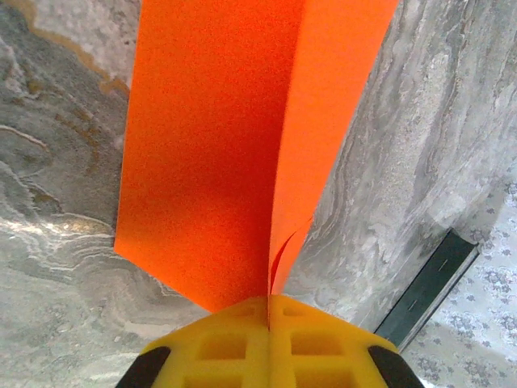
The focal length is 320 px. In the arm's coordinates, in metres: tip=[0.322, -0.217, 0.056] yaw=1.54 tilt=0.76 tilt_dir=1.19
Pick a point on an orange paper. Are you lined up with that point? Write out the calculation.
Orange paper: pixel (236, 77)
Going straight down, the gripper lands at: (223, 268)
Offset right in the picture ~ 0.015 m
Offset up in the picture ~ 0.058 m
Picture right, in the arm's axes = (cos(yaw), sin(yaw)) = (cos(1.54), sin(1.54)) = (0.031, 1.000)
Picture up, in the arm's axes = (-sin(yaw), cos(yaw)) = (-1.000, 0.031)
Move = offset right * picture right + offset up * picture up = 0.015 * (0.031, 1.000) + 0.058 * (-1.000, 0.031) = (-0.058, 0.017) m
Goal = tip + move = (0.322, -0.217) + (-0.058, 0.017) = (0.264, -0.200) m
Distance to move = sqrt((-0.058)**2 + 0.017**2) = 0.060 m
Lined up (within 0.02 m)? 0.060 >= 0.02, so no
